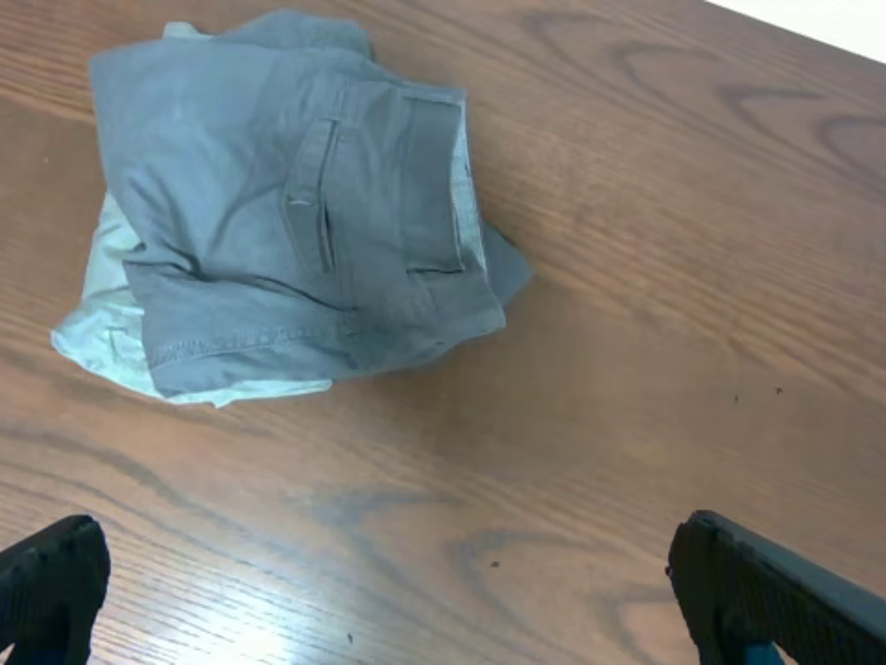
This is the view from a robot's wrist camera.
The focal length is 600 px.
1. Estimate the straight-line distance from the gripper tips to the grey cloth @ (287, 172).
Close to 36.5 cm.
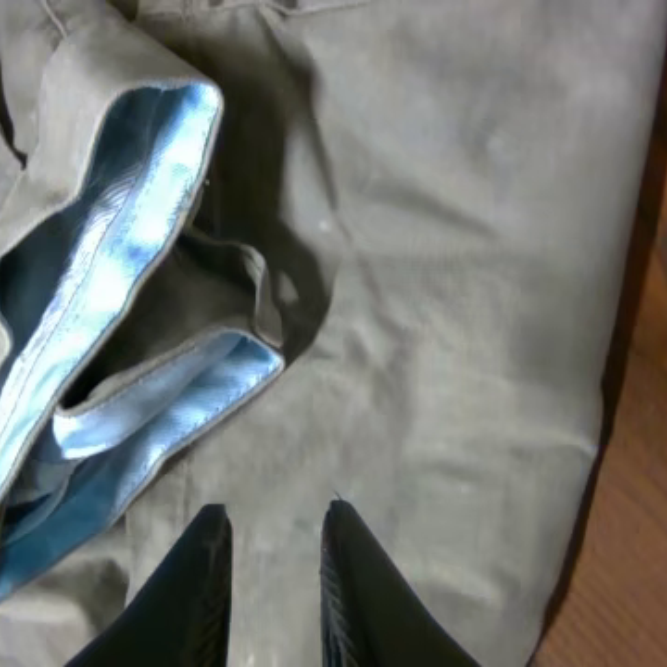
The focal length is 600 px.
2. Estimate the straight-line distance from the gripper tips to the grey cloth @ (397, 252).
Close to 9.8 cm.
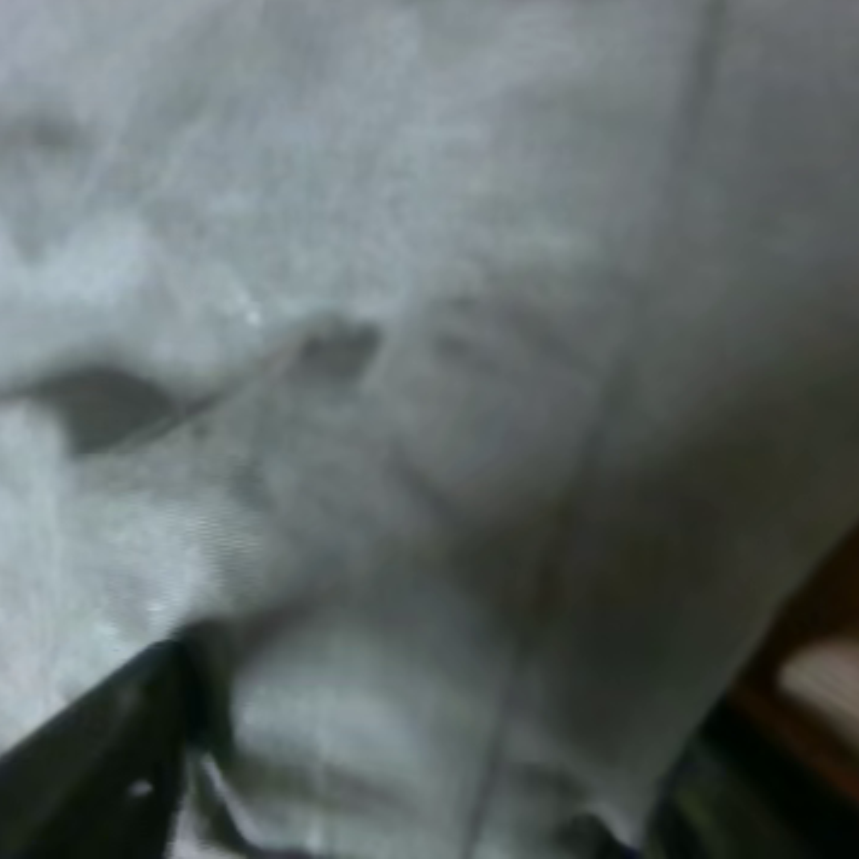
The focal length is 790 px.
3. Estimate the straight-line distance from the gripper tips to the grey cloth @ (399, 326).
Close to 4.6 cm.
